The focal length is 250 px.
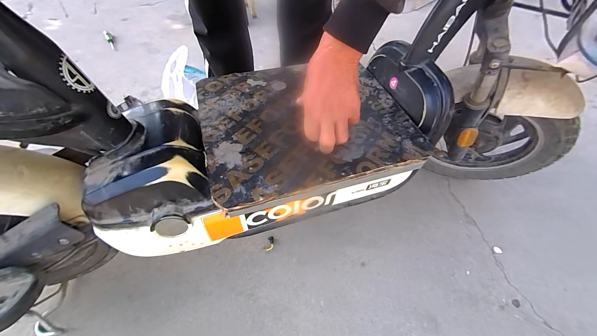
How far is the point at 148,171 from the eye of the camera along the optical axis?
34.0cm

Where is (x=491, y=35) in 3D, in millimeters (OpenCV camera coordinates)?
(308, -210, 401)

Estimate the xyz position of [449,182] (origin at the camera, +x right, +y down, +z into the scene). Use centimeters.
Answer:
(47.2, 4.4, 78.7)

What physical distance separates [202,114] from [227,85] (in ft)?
0.300

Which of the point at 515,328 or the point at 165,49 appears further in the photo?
the point at 165,49

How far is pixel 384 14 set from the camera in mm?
316

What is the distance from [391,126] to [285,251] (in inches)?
16.05

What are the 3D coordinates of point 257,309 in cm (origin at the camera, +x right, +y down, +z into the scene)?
(-9.3, 32.1, 57.2)

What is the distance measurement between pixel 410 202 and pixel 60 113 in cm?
77.7

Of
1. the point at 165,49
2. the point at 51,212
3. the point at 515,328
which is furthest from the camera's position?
the point at 165,49

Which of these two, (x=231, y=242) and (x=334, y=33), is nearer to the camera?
(x=334, y=33)

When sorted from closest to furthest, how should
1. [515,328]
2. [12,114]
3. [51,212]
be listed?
[12,114] < [51,212] < [515,328]

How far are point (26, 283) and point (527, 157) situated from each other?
1.007m

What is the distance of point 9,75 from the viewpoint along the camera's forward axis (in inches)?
10.11

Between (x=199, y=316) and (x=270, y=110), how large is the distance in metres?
0.479

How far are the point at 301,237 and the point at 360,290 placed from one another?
189 mm

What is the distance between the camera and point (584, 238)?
27.27 inches

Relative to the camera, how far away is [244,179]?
35.1 cm

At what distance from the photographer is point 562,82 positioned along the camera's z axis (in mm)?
457

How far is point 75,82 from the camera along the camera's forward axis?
286 mm

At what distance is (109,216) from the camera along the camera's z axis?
1.147 ft

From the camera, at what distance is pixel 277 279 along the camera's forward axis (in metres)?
0.610
